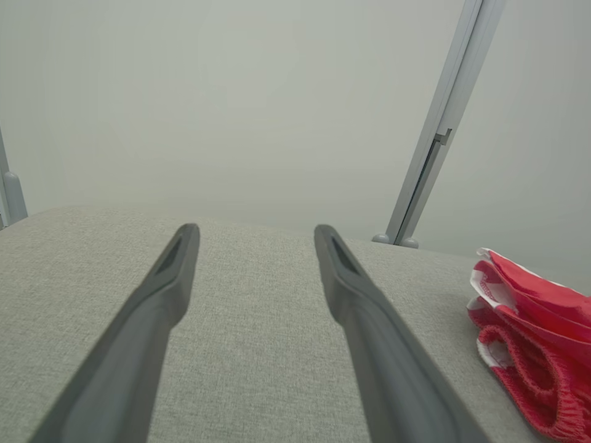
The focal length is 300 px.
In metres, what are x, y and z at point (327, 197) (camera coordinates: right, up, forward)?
(0.075, 0.058, 0.721)

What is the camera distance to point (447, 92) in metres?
0.617

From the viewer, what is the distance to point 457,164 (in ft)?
2.235

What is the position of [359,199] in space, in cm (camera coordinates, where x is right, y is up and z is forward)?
(14.7, 5.4, 72.1)

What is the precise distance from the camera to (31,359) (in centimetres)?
19.4

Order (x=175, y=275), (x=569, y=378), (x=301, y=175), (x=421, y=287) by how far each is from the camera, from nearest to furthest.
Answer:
(x=175, y=275) < (x=569, y=378) < (x=421, y=287) < (x=301, y=175)

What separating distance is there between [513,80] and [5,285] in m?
0.840

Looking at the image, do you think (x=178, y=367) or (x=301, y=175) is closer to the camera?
(x=178, y=367)

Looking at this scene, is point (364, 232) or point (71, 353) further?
point (364, 232)

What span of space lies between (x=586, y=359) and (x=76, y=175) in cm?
92.8

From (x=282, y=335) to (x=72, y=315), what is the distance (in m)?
0.175

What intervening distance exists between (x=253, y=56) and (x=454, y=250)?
649mm

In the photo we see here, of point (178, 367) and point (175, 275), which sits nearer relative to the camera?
point (175, 275)

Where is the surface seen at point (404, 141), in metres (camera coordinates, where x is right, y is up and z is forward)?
(0.231, 0.170, 0.660)

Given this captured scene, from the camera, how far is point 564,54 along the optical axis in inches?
22.80

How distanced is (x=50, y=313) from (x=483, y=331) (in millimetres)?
359

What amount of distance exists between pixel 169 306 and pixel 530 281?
311 millimetres

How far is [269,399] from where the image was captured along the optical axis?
0.206 metres

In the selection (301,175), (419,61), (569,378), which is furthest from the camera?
(301,175)

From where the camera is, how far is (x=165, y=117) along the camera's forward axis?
0.646 metres

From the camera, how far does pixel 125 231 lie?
0.368m

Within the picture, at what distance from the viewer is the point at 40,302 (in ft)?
0.782

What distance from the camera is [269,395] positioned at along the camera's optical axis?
0.683 ft
